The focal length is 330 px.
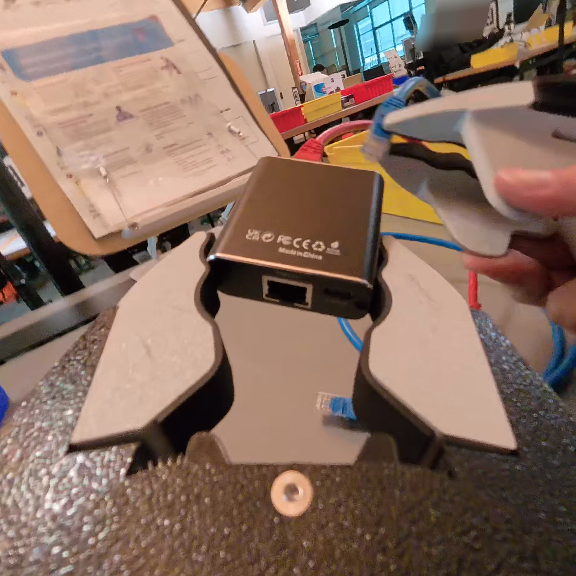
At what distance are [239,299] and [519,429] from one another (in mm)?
342

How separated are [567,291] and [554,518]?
4.56 inches

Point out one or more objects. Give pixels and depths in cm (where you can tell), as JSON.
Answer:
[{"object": "clipboard", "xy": [82, 74], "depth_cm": 42.7}, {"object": "loose blue plug", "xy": [335, 406], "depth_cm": 21.0}, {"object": "small black switch", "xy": [299, 232], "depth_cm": 11.1}, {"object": "grey table", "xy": [284, 384], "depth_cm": 25.4}, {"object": "blue cord", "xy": [348, 332]}, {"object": "red plug", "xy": [312, 149], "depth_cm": 17.1}]

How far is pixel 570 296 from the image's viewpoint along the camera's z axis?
132 mm

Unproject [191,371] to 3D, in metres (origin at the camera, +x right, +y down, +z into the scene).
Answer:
(-0.021, 0.017, 0.073)

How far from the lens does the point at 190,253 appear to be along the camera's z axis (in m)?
0.110

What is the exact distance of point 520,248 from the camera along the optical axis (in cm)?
15.7

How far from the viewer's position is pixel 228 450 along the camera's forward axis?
221 millimetres

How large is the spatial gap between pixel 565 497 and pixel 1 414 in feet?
1.397

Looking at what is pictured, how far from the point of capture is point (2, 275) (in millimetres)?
1627

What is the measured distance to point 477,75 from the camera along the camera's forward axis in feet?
9.272

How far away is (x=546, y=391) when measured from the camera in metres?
0.069

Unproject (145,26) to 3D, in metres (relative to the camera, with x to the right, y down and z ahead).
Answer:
(-0.210, -0.388, 0.468)

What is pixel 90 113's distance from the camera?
42.2cm
